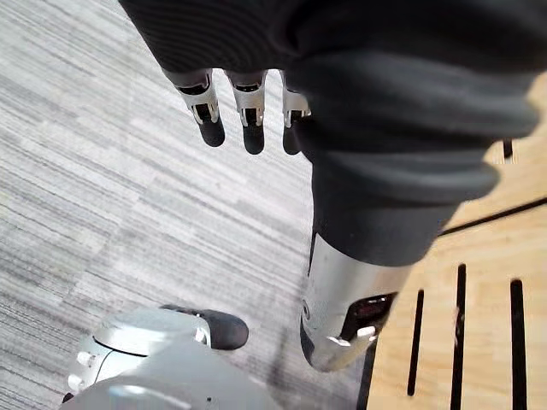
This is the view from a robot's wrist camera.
| farther one between the spot at (171,74) and the spot at (199,228) | the spot at (199,228) |
| the spot at (38,369) to the spot at (199,228) dist | 14.9 inches |
| the spot at (235,196) / the spot at (171,74) distance | 22.8 inches |
| point-to-point distance the spot at (98,17)–the spot at (315,280) | 39.0 inches |
| the spot at (38,369) depth estimate | 18.0 inches |
